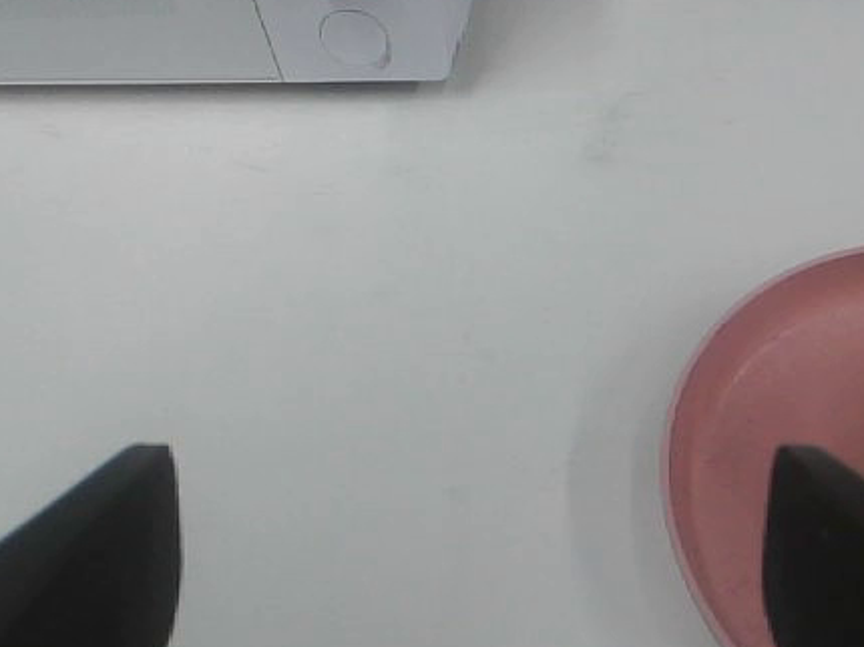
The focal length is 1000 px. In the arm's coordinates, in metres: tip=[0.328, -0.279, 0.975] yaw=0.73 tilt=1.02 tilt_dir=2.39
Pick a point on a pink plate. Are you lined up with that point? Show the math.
Pink plate: pixel (776, 392)
Going straight down, the gripper lands: below the picture
Offset right in the picture ≈ 0.093 m
Offset up in the picture ≈ 0.144 m
Picture right, in the arm's axes = (cos(yaw), sin(yaw)) = (cos(0.73), sin(0.73)) = (0.745, 0.667)
Picture up, in the arm's axes = (-sin(yaw), cos(yaw)) = (-0.667, 0.745)
Move = offset right × picture right + offset up × picture up = 0.093 × (0.745, 0.667) + 0.144 × (-0.667, 0.745) = (-0.027, 0.169) m
Target = tip + move = (0.328, -0.279) + (-0.027, 0.169) = (0.301, -0.110) m
Length of the move = √((-0.027)² + 0.169²) = 0.171 m
Lined up (within 0.02 m)? 0.171 ≥ 0.02, so no
